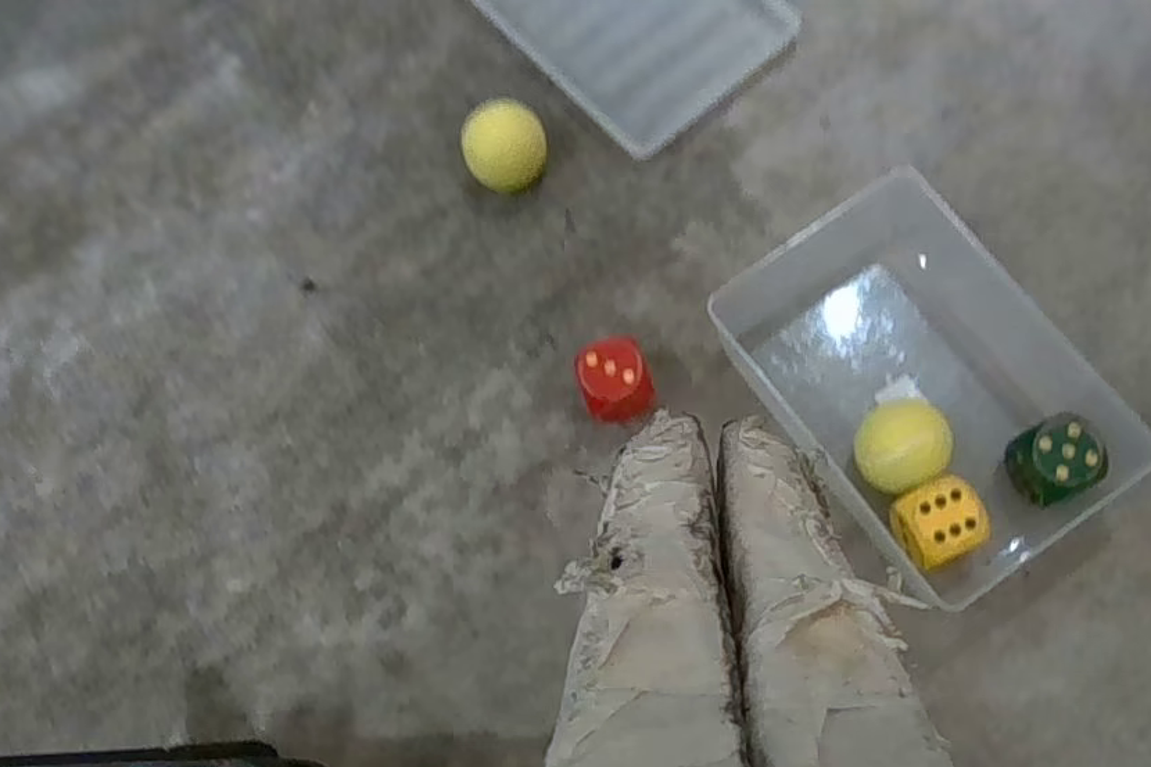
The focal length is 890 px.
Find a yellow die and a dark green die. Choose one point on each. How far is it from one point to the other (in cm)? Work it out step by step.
Yellow die: pixel (939, 520), depth ≈ 58.0 cm
Dark green die: pixel (1054, 459), depth ≈ 58.5 cm
Offset in the image plane ≈ 8.8 cm
Depth offset = 58.5 − 58.0 = 0.5 cm
Distance = √(offset in the image plane² + depth offset²) = √(8.8² + 0.5²) = 8.8 cm
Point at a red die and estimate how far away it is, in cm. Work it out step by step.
Location: (613, 379)
Edge pixels: (581, 394), (648, 368)
Size in pixels = √((648 − 581)² + (394 − 368)²) = 72 px
Real size ≈ 5.1 cm
Distance from the camera = focal length × real size / size in pixels = 890 × 5.1 / 72 = 63.0 cm
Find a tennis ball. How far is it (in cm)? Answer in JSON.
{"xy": [902, 447], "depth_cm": 58.7}
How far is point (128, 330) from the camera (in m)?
0.736
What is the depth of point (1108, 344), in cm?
65.5
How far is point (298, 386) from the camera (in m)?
0.709
